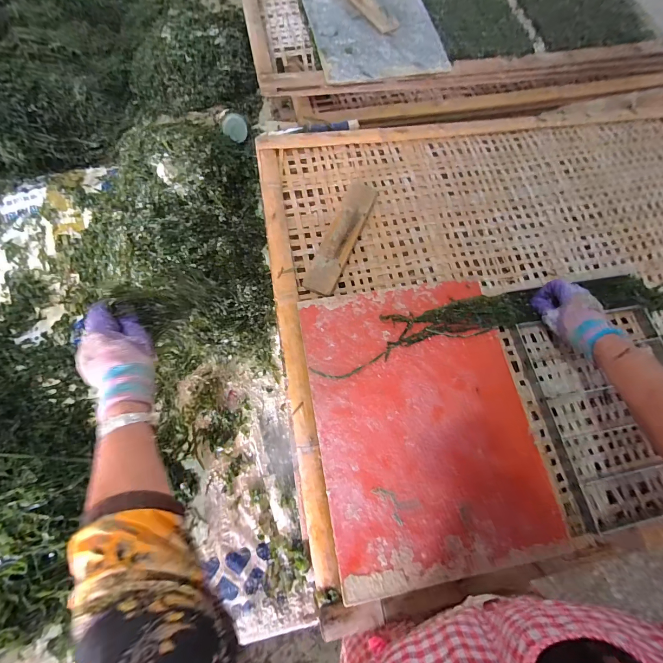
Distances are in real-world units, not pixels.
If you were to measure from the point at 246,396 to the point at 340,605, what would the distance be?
0.327 meters

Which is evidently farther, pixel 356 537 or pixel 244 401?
pixel 244 401

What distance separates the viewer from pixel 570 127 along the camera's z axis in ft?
2.392

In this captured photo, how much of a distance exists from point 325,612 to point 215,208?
0.670 meters

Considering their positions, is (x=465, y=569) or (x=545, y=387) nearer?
(x=465, y=569)

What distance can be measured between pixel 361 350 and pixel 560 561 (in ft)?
1.259

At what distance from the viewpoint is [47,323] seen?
61.9cm

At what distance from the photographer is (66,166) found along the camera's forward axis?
757 millimetres

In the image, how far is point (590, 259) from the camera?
2.038 ft

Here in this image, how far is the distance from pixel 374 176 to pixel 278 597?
2.368 feet

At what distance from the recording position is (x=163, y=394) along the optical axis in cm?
57.0

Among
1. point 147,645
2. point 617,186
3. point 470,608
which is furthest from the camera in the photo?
point 617,186

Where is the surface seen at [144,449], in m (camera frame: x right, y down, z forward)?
(-0.205, 0.130, 0.350)

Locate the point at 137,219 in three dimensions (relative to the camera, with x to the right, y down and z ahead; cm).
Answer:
(-35.5, -20.5, 58.2)

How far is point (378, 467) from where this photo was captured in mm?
436

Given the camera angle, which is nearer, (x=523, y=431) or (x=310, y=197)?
(x=523, y=431)

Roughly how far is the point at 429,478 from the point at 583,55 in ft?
3.428

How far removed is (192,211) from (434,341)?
1.678 ft

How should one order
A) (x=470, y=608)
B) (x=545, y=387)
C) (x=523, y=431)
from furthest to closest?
1. (x=545, y=387)
2. (x=523, y=431)
3. (x=470, y=608)

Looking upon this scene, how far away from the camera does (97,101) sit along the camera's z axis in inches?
30.44

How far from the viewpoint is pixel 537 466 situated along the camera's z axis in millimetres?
451

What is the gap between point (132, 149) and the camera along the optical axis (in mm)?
565

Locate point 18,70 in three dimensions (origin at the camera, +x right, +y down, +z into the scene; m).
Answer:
(-0.685, -0.570, 0.696)
